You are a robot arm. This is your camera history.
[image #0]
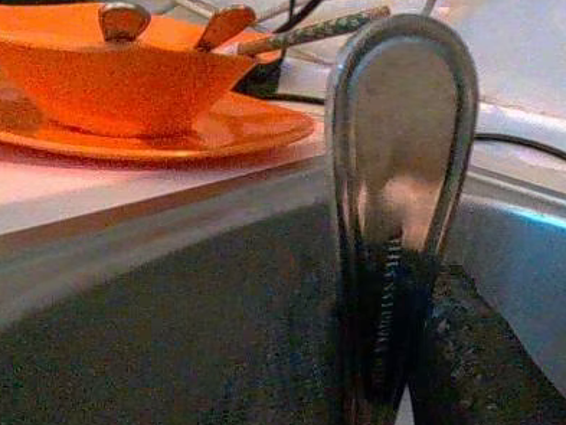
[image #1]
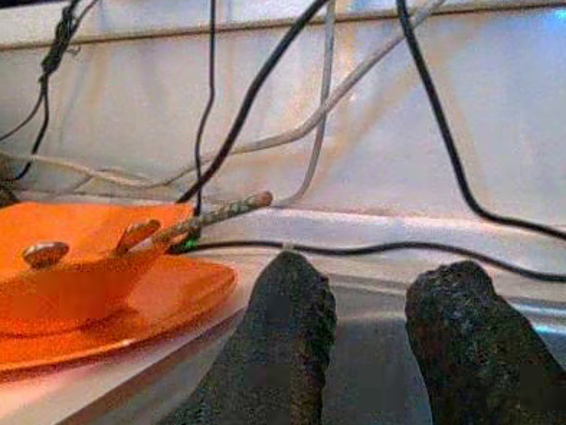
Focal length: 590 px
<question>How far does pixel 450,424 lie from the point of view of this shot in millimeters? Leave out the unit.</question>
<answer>77</answer>
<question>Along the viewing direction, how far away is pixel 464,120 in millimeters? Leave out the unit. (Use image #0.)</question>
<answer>90</answer>
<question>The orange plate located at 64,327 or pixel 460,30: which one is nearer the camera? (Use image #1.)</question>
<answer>orange plate located at 64,327</answer>
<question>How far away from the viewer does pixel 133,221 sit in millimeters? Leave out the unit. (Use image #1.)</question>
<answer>462</answer>
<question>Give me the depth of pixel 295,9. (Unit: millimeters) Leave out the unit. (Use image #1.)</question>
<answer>480</answer>
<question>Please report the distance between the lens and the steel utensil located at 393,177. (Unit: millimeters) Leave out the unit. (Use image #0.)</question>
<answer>87</answer>
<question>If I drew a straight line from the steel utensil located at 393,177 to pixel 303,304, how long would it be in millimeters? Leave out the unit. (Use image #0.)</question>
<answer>24</answer>
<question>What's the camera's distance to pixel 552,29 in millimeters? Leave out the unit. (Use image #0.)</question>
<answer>398</answer>
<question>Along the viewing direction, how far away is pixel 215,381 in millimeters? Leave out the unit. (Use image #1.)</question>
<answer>70</answer>
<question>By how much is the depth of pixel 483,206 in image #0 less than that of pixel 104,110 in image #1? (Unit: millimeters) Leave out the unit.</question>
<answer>285</answer>
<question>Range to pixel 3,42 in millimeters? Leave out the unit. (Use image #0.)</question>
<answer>289</answer>
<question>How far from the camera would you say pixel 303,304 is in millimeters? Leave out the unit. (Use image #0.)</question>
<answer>80</answer>
